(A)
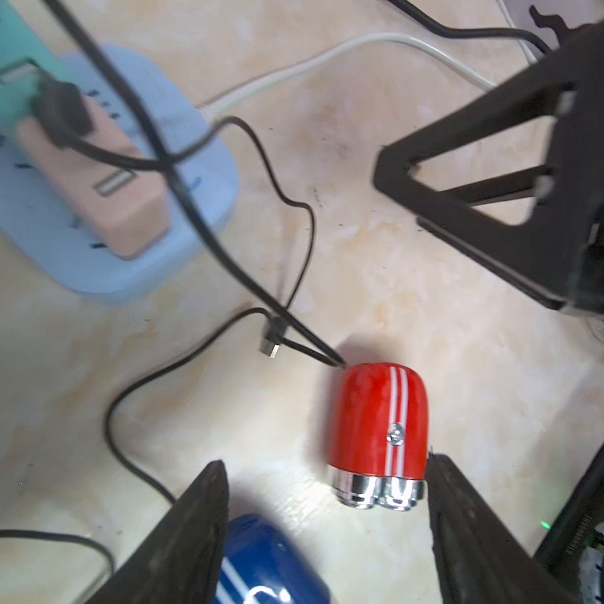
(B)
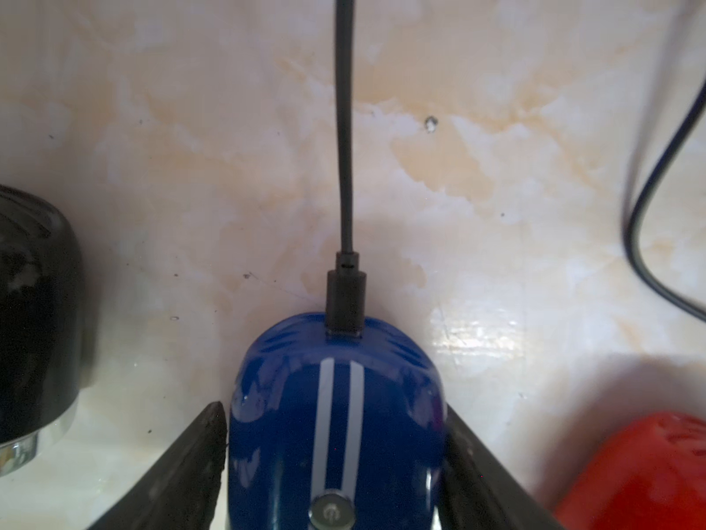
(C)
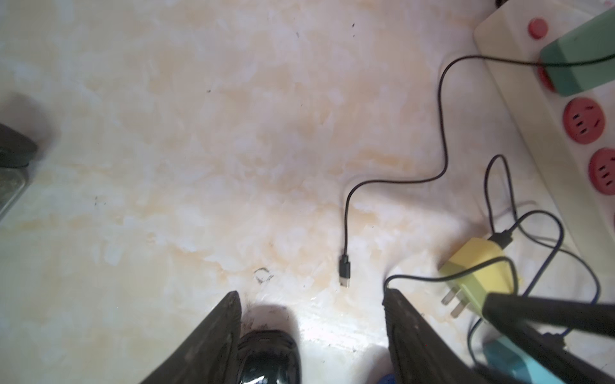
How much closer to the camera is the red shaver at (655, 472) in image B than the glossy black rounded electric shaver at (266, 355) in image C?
2.6 in

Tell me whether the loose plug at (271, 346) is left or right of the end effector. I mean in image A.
Left

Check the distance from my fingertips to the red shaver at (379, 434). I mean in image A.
3.5 in

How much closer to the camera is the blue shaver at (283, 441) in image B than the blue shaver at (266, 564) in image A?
3.2 in

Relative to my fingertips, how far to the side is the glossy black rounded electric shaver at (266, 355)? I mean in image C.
Left by 1.1 in

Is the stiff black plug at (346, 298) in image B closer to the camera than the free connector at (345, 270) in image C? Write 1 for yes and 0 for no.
1

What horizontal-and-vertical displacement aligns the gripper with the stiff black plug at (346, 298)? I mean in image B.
Right by 0.2 in / up by 1.8 in

